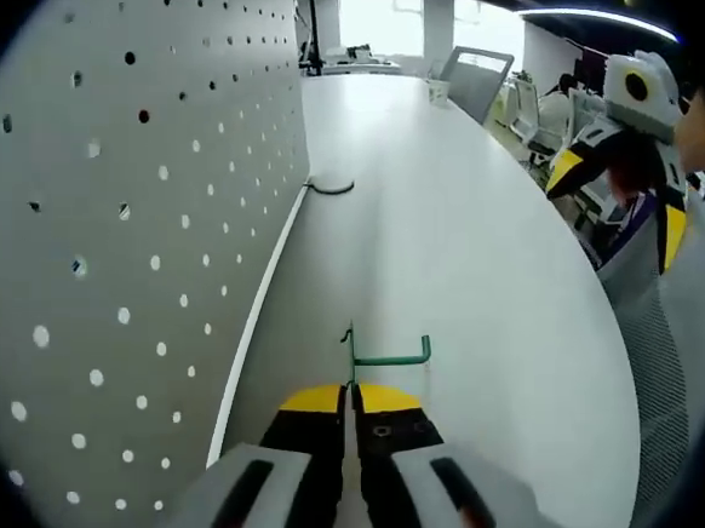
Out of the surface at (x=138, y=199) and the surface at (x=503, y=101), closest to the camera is the surface at (x=138, y=199).
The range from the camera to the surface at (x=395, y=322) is 179 millimeters.
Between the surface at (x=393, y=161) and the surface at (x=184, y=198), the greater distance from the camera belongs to the surface at (x=393, y=161).
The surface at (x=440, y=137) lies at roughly 437 millimeters from the camera.
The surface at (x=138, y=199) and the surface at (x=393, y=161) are 342 millimeters apart.
